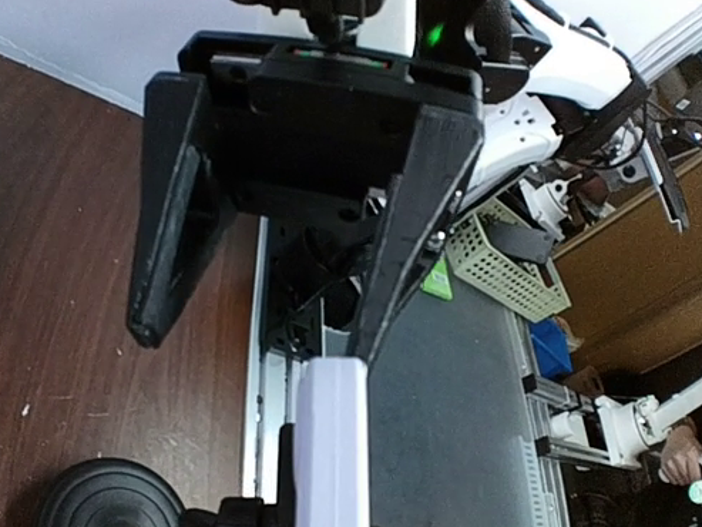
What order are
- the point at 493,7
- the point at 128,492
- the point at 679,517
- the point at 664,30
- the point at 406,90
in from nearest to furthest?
the point at 406,90 → the point at 493,7 → the point at 128,492 → the point at 664,30 → the point at 679,517

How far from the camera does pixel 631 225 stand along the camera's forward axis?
2589mm

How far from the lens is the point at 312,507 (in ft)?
0.234

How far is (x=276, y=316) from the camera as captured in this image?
473 millimetres

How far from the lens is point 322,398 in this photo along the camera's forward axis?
8.7 cm

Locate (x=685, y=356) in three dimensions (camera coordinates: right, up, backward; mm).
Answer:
(2067, -524, -2427)

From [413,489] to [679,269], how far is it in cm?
260.8

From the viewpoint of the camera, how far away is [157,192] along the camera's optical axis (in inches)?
4.71

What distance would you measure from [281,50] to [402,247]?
0.248 ft

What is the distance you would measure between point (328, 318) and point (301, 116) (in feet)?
1.302

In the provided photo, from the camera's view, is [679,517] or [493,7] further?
[679,517]

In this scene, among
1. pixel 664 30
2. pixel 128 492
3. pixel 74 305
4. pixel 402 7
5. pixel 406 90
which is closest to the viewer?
pixel 406 90

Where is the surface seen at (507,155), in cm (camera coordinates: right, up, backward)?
(14.2, 9.9, -41.5)

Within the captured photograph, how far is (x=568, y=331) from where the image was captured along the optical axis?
2.735 metres

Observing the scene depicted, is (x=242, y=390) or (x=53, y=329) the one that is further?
(x=242, y=390)

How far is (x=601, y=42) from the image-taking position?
333 mm

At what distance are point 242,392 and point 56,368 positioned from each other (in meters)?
0.167

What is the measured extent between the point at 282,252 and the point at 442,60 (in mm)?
314

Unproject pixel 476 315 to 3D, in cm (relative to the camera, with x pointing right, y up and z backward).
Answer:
(20.4, -8.3, -76.1)

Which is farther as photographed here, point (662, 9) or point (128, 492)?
point (662, 9)

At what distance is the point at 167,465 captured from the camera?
329 mm

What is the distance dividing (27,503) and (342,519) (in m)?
0.301

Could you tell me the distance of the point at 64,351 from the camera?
32.1 centimetres
